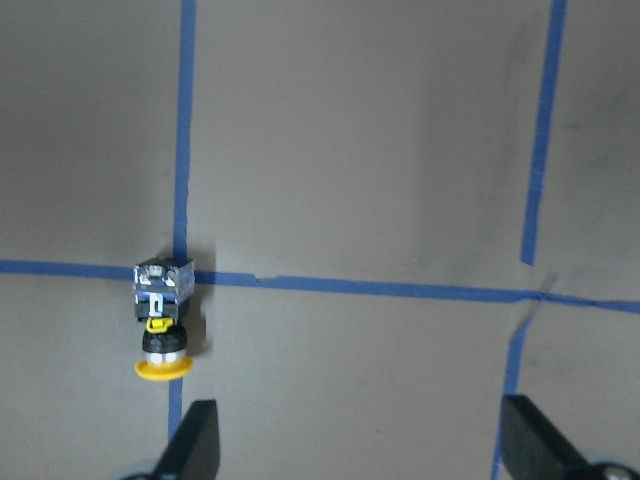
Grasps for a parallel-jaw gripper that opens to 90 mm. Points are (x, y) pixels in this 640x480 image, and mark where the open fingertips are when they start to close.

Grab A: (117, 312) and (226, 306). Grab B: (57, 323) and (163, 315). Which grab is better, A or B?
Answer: A

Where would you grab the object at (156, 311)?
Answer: [[164, 246], [178, 329]]

